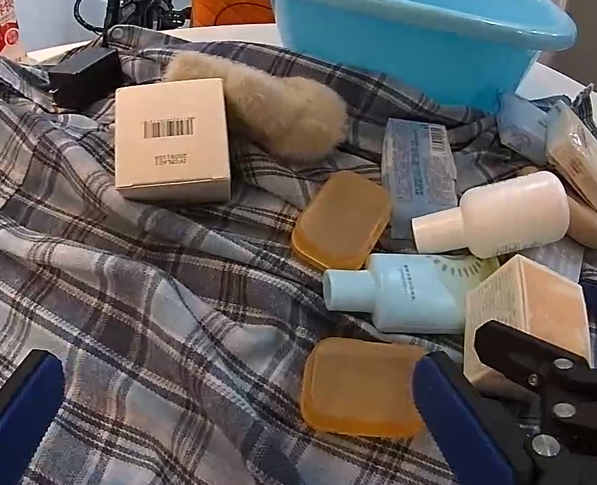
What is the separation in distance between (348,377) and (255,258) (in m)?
0.076

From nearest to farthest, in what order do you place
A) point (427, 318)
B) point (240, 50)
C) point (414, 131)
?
point (427, 318) < point (414, 131) < point (240, 50)

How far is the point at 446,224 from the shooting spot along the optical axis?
222mm

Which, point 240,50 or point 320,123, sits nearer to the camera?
point 320,123

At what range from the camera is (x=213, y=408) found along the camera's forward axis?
0.507ft

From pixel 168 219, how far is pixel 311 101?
0.106 metres

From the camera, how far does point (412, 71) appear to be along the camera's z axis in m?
0.271

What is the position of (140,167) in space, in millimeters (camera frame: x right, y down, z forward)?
(-78, -38, 198)

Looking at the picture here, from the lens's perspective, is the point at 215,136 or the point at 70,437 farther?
the point at 215,136

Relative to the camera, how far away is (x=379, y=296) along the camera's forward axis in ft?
0.658

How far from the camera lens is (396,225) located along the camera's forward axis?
24.5cm

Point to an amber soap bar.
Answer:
[363,386]

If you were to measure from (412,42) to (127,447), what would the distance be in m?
0.282

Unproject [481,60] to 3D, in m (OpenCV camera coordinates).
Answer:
(0.130, -0.122, 0.254)

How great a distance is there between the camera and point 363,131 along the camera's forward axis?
285mm

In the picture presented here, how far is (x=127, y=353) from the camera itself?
18.3 cm

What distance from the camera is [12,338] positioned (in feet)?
0.559

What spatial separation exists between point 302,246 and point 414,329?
70 mm
